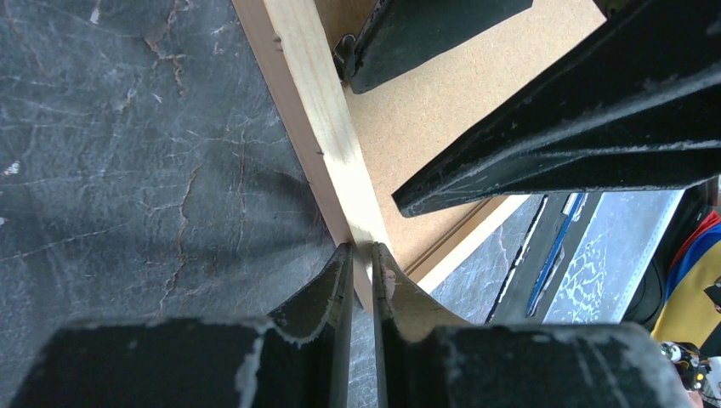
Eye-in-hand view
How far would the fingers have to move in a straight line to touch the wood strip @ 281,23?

3.4 inches

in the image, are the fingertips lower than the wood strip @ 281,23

yes

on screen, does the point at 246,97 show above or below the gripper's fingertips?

above

